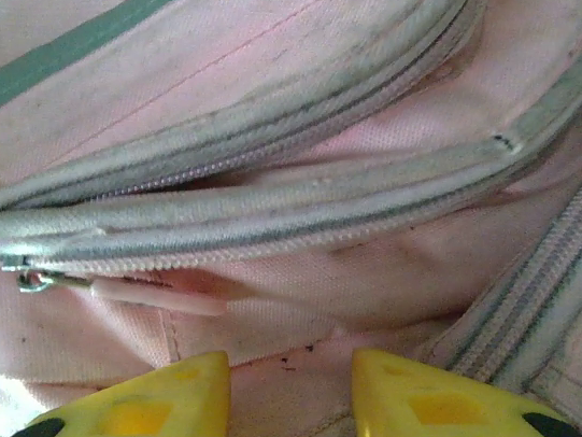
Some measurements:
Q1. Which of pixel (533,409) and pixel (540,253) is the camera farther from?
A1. Pixel (540,253) is further.

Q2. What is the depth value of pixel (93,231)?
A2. Estimated at 0.082 meters.

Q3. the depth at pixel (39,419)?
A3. The depth is 0.065 meters.

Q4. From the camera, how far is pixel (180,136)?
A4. About 0.085 meters.

